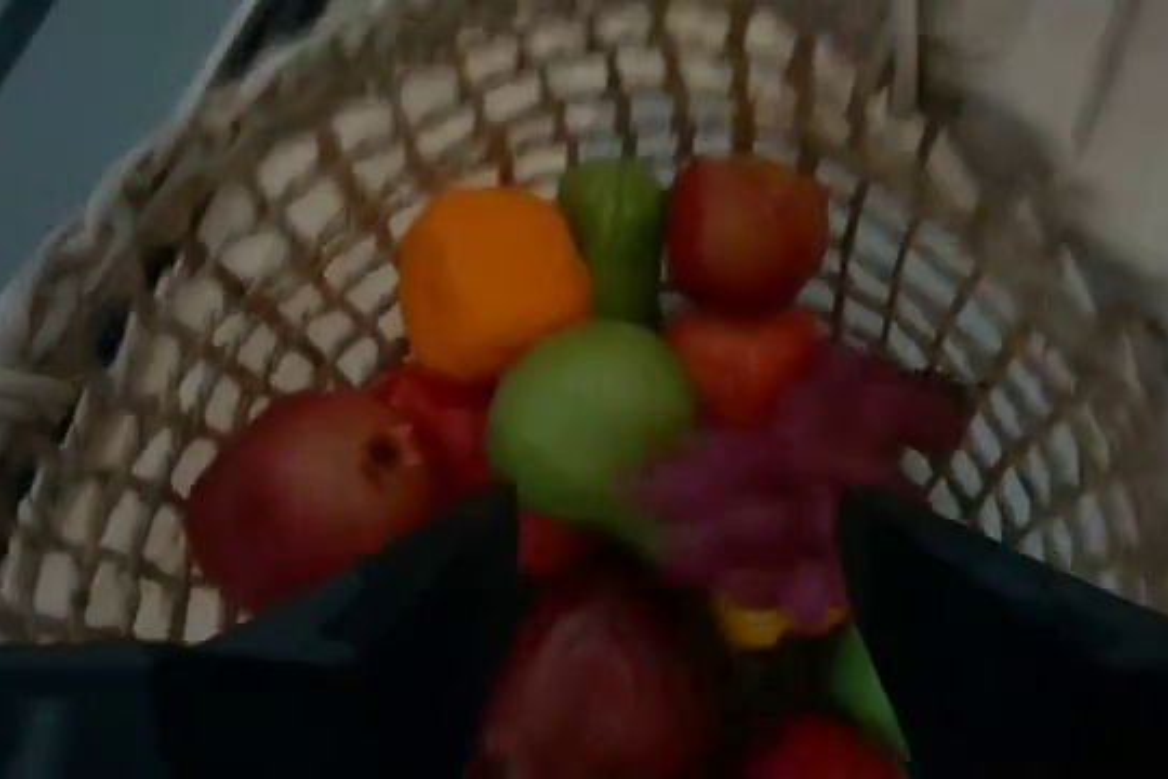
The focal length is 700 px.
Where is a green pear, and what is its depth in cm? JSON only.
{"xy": [576, 401], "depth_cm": 20.9}
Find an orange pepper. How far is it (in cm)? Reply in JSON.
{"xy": [487, 273], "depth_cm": 23.2}
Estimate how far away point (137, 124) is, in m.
0.35
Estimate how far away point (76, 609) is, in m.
0.19
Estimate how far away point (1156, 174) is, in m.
0.37
